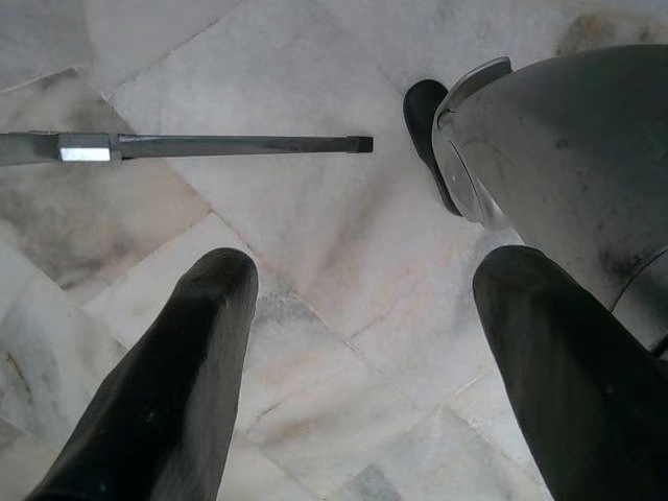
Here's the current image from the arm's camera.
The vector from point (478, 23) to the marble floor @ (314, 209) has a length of 12.9 inches.
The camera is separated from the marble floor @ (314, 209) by 24.2 inches.
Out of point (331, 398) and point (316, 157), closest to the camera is point (316, 157).
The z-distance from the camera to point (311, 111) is 22.8 inches.
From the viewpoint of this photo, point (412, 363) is 26.1 inches away.
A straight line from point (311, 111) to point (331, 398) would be 18.0 inches long.
